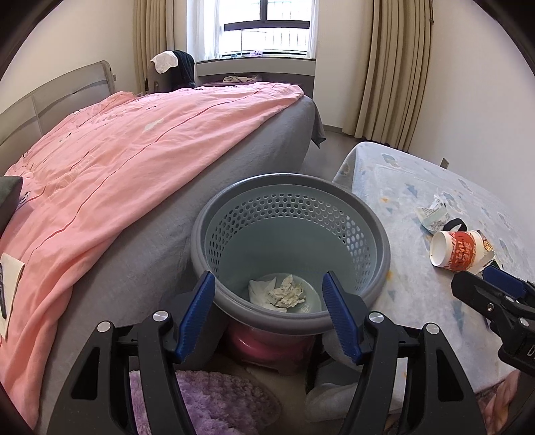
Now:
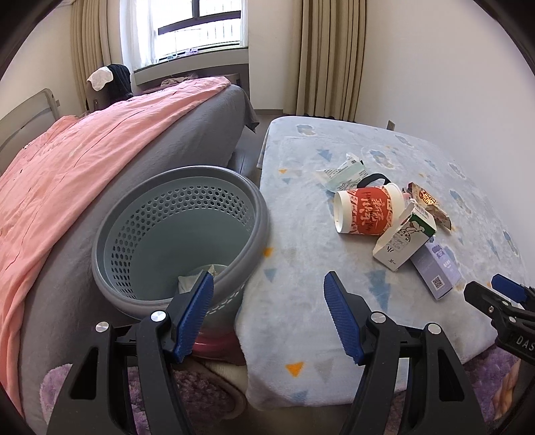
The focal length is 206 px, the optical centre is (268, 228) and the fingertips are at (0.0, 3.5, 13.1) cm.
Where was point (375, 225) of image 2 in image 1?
[462, 264]
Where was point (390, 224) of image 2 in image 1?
[472, 264]
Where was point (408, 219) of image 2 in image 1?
[489, 263]
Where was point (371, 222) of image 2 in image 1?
[461, 261]
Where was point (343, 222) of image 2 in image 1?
[444, 258]
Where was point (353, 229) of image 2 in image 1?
[448, 264]
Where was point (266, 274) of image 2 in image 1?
[389, 294]
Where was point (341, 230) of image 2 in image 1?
[439, 264]
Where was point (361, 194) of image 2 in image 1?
[458, 237]
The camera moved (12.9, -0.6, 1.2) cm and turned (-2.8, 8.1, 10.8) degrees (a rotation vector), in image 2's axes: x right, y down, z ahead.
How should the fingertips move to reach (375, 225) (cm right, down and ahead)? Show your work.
Match in image 1: (462, 264)
Lens distortion: too large to triangulate
Depth ≈ 22.3 cm
Right of the camera ≈ 12.8 cm
Down from the camera ≈ -0.3 cm
From the fingertips = (right, down, depth) − fingertips = (12.8, -0.3, 22.3) − (0.0, 3.5, 13.1) = (12.8, -3.8, 9.2) cm
Would the fingertips close on that exact spot? no
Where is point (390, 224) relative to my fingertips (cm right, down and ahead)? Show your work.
Match in image 1: (472, 264)
Lens distortion: too large to triangulate
Depth ≈ 21.7 cm
Right of the camera ≈ 14.6 cm
Down from the camera ≈ -0.5 cm
From the fingertips = (right, down, depth) − fingertips = (14.6, -0.5, 21.7) − (0.0, 3.5, 13.1) = (14.6, -4.0, 8.6) cm
Would the fingertips close on that exact spot? no
